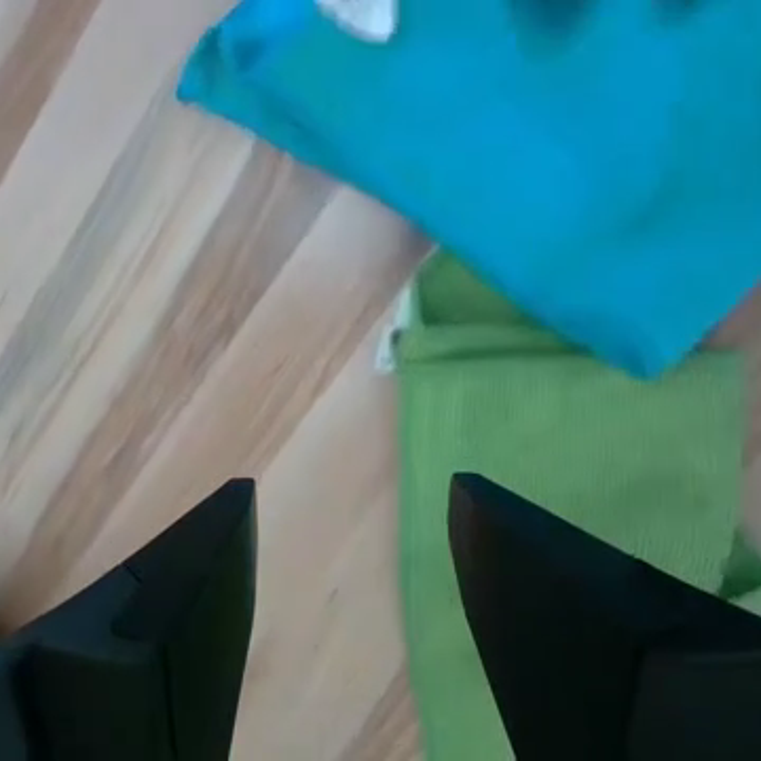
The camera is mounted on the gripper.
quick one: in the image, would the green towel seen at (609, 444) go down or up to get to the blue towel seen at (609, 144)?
up
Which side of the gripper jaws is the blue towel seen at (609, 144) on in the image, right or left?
right
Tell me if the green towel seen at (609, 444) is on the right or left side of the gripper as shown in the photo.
right
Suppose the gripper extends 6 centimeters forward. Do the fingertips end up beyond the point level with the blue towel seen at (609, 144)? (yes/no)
No
